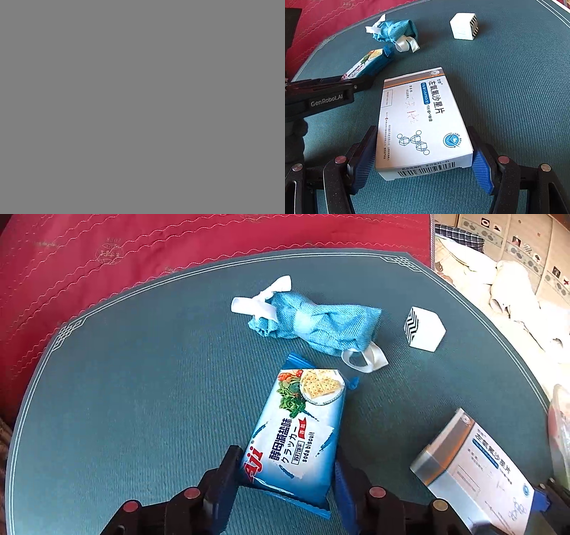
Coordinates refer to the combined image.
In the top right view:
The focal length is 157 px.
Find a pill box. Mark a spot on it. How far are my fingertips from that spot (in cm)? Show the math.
Where the fingertips would meet: at (422, 130), depth ≈ 12.9 cm
Pill box: at (423, 118), depth ≈ 11.2 cm
Forward = object depth − fingertip depth = 11.2 − 12.9 = -1.7 cm
Right of the fingertips ≈ 0.1 cm
Down from the fingertips ≈ -1.4 cm
Distance = √(forward² + right² + down²) = √((-1.7)² + 0.1² + (-1.4)²) = 2.2 cm
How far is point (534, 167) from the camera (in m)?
0.083
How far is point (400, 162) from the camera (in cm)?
8.7
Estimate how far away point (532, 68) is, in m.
0.142
